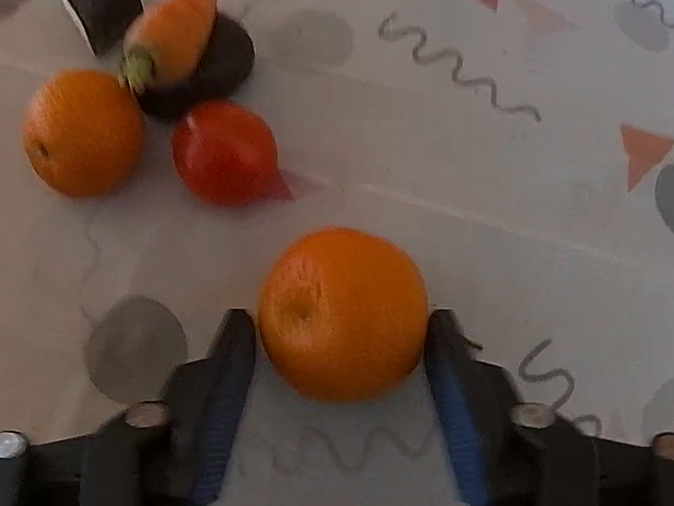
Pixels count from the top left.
1. From the viewpoint of someone standing in front of the camera but facing toward the lens, on which side, right or left, does the carrot sit relative to the orange seen at <342, 316>?
right
2. With col = 1 - int(2 * x / width), which index would the carrot get, column 0 or column 1?
column 1
